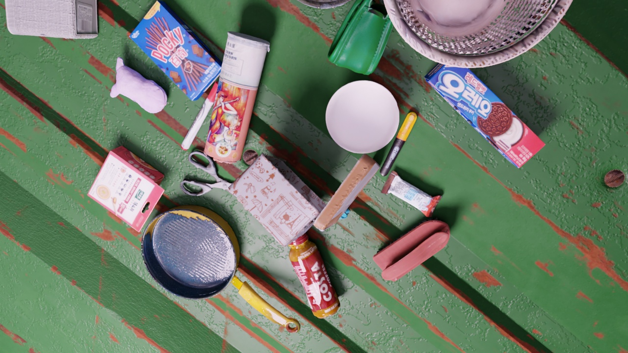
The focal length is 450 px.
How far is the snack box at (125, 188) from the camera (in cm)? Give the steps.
Opposite edges: (100, 167), (155, 205)
True span parallel to the image plane ~ 13.0 cm
Span in pixels = sqrt((155 - 100)**2 + (205 - 167)**2) = 67 px
Distance from the camera = focal length * true span / span in pixels = 450 * 13.0 / 67 = 87.3 cm
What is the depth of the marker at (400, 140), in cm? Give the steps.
Opposite edges: (414, 111), (382, 175)
True span parallel to the image plane ~ 12.5 cm
Span in pixels = sqrt((414 - 382)**2 + (175 - 111)**2) = 72 px
Distance from the camera = focal length * true span / span in pixels = 450 * 12.5 / 72 = 78.1 cm
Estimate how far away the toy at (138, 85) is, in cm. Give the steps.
Opposite edges: (115, 67), (166, 104)
True span parallel to the image plane ~ 11.4 cm
Span in pixels = sqrt((166 - 115)**2 + (104 - 67)**2) = 63 px
Distance from the camera = focal length * true span / span in pixels = 450 * 11.4 / 63 = 81.4 cm
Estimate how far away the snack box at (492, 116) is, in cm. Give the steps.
Opposite edges: (436, 64), (531, 157)
True span parallel to the image plane ~ 21.3 cm
Span in pixels = sqrt((531 - 436)**2 + (157 - 64)**2) = 133 px
Distance from the camera = focal length * true span / span in pixels = 450 * 21.3 / 133 = 72.1 cm
